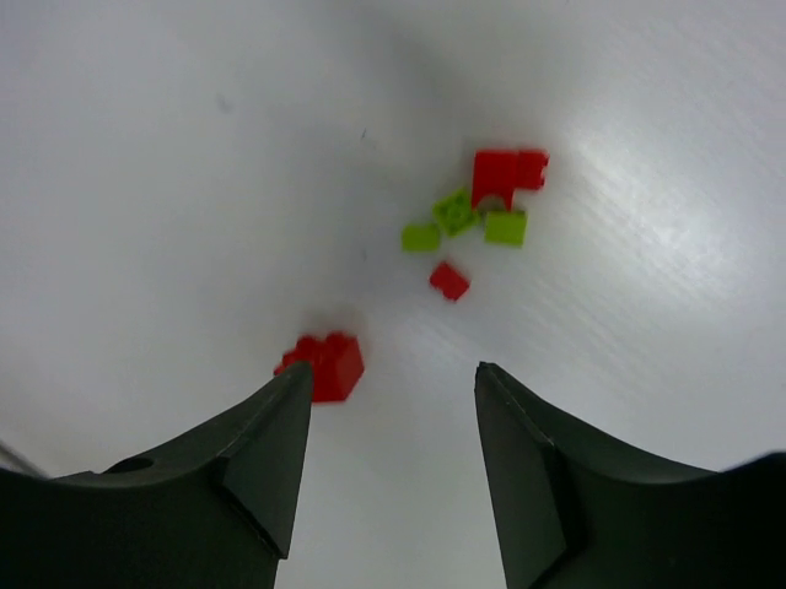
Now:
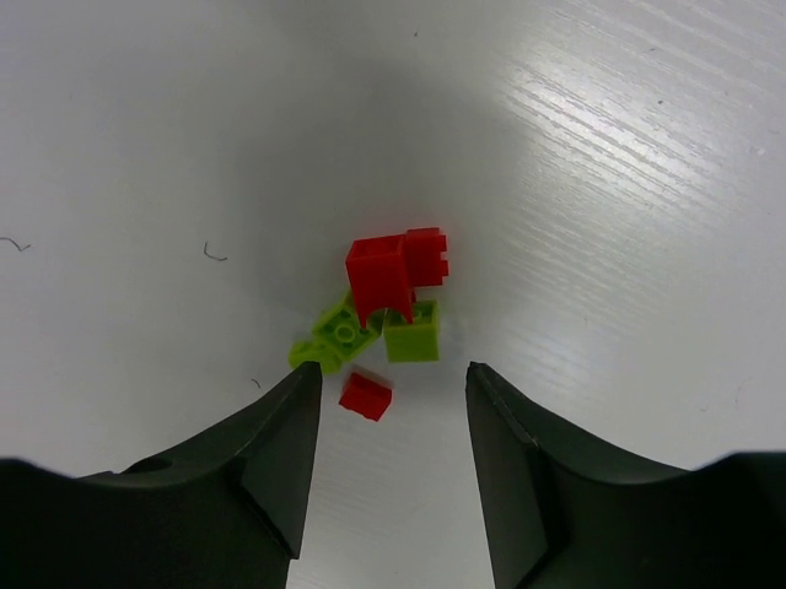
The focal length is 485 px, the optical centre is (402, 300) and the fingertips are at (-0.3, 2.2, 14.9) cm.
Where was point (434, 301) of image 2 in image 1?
[526, 208]
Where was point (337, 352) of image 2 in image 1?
[443, 231]
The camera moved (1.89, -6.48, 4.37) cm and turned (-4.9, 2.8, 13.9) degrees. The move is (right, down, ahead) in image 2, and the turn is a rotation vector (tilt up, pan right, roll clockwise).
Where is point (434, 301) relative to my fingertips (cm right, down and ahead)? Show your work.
Match in image 1: (526, 208)
Lens distortion: small
With the camera's turn undone = (526, 208) rotated by (4.9, -2.8, -13.9) degrees = (473, 141)
Parallax in y = 141 - 301 = -160 px
Pixels from centre = 141 - 300 = -159 px
Depth = (focal length * move down - pixels from centre * move ahead) / parallax = (485 * (-6.48) - (-159) * 4.37) / (-160) = (-3142.8 - (-694.83)) / (-160) = -2447.97 / (-160) = 15.3 cm
Right of the camera = (x - centre x) * depth / focal length = (434 - 402) * 15.3 / 485 = 1.0 cm
Down from the camera = (y - centre y) * depth / focal length = (301 - 300) * 15.3 / 485 = 0.0 cm
From the fingertips = (right, down, depth) - fingertips = (1.0, 0.0, 15.3) - (-0.3, 2.2, 14.9) = (1.3, -2.2, 0.4) cm
Is that point where the fingertips would close? no
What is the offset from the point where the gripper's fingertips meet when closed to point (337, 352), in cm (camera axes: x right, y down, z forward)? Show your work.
Match in image 1: (443, 231)
Lens distortion: small
With the camera's turn undone = (443, 231) rotated by (4.9, -2.8, -13.9) degrees = (397, 184)
Parallax in y = 184 - 352 = -168 px
Pixels from centre = 184 - 300 = -116 px
Depth = (focal length * move down - pixels from centre * move ahead) / parallax = (485 * (-6.48) - (-116) * 4.37) / (-168) = (-3142.8 - (-506.92)) / (-168) = -2635.88 / (-168) = 15.7 cm
Right of the camera = (x - centre x) * depth / focal length = (337 - 402) * 15.7 / 485 = -2.1 cm
Down from the camera = (y - centre y) * depth / focal length = (352 - 300) * 15.7 / 485 = 1.7 cm
From the fingertips = (right, down, depth) - fingertips = (-2.1, 1.7, 15.7) - (-0.3, 2.2, 14.9) = (-1.8, -0.5, 0.8) cm
Is that point where the fingertips would close? maybe
